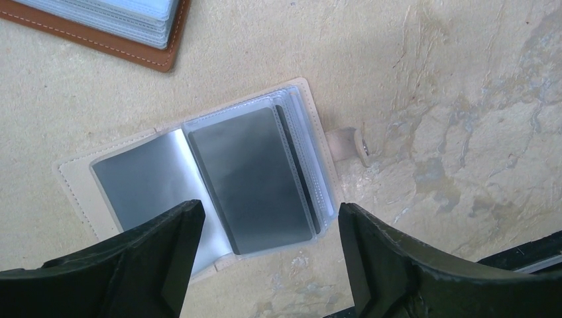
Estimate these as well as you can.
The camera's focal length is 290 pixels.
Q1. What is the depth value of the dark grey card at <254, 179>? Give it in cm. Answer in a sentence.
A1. The image puts the dark grey card at <254, 179> at a depth of 17.5 cm.

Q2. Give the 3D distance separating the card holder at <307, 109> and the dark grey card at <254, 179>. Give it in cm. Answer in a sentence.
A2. The distance from the card holder at <307, 109> to the dark grey card at <254, 179> is 6.0 cm.

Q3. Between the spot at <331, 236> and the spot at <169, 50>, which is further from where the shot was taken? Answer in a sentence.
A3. For the spot at <169, 50> versus the spot at <331, 236>, the deeper object is the spot at <331, 236>.

